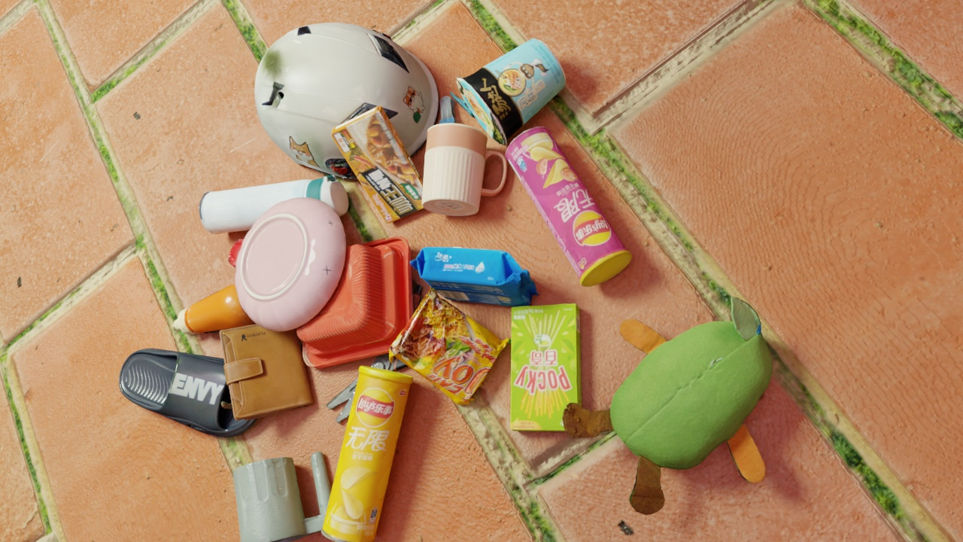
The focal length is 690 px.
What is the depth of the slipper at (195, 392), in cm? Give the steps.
Opposite edges: (123, 365), (256, 420)
Physical size across the line of sight ≈ 20.8 cm
Size in the image = √((256 − 123)² + (420 − 365)²) = 144 px
Depth = focal length × physical size / size in the image = 690 × 20.8 / 144 = 99.7 cm
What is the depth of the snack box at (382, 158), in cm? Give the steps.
Opposite edges: (355, 117), (409, 214)
Physical size across the line of sight ≈ 15.4 cm
Size in the image = √((409 − 355)² + (214 − 117)²) = 111 px
Depth = focal length × physical size / size in the image = 690 × 15.4 / 111 = 95.7 cm
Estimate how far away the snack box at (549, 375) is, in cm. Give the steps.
Opposite edges: (545, 305), (545, 431)
Physical size across the line of sight ≈ 15.8 cm
Size in the image = 431 − 305 = 126 px
Depth = focal length × physical size / size in the image = 690 × 15.8 / 126 = 86.5 cm
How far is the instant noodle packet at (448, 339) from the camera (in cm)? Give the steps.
Opposite edges: (410, 321), (487, 374)
Physical size across the line of sight ≈ 12.0 cm
Size in the image = √((487 − 410)² + (374 − 321)²) = 93 px
Depth = focal length × physical size / size in the image = 690 × 12.0 / 93 = 89.0 cm
